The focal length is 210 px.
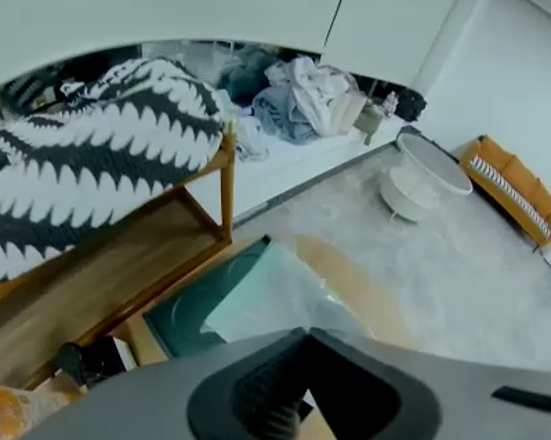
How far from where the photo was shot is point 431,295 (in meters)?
1.012

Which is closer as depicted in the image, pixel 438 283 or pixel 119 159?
pixel 119 159

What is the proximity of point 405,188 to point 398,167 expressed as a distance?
21.4 centimetres

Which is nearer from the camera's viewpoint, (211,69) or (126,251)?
(126,251)

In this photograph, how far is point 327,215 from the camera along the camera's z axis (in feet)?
4.199

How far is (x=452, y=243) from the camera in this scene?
136.2cm

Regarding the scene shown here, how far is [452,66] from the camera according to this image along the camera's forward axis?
1.777 m

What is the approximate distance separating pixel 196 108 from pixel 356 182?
61.27 inches

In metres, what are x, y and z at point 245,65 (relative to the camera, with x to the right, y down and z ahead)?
(-0.191, -0.860, 1.031)

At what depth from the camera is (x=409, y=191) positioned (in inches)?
49.14

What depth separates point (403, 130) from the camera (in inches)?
83.62

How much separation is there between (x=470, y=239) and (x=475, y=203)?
1.024 metres

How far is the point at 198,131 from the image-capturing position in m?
0.234

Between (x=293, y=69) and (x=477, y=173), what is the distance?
9.493 feet

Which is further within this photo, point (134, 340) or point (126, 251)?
point (126, 251)

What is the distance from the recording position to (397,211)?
4.481 feet

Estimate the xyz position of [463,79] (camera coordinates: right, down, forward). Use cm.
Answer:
(263.2, -213.6, 198.6)

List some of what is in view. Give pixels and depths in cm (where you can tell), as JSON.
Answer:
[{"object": "small package", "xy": [267, 290]}, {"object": "container", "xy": [187, 305], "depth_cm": 30.2}]
